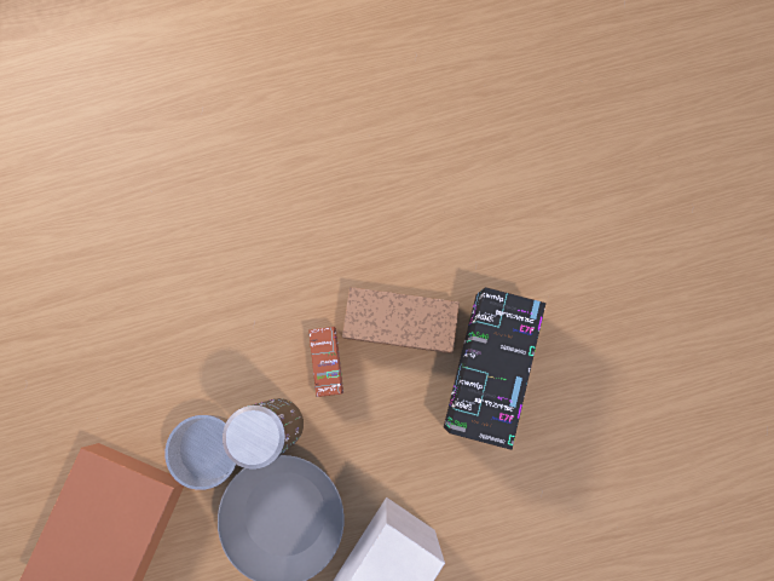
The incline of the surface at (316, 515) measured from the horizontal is 0°.
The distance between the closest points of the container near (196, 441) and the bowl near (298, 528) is 0.2 inches.
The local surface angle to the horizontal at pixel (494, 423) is 0°.
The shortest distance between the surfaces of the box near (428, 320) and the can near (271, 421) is 3.4 inches.
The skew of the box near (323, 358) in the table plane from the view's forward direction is 8°.
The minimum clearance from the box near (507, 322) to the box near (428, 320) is 0.5 inches.
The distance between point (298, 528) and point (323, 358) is 6.9 inches.
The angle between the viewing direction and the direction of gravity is 7°.
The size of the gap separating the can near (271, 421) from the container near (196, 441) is 0.4 inches.
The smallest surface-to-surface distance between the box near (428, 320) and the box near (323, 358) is 0.3 inches.
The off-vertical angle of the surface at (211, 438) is 90°.
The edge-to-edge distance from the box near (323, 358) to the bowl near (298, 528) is 2.4 inches.
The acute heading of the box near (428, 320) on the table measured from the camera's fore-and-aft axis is 83°.
